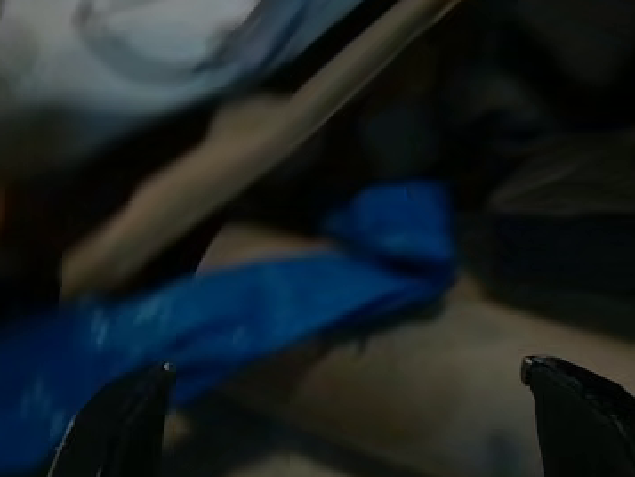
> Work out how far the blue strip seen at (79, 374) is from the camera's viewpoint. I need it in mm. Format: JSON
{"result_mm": 105}
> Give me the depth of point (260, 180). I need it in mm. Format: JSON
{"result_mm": 143}
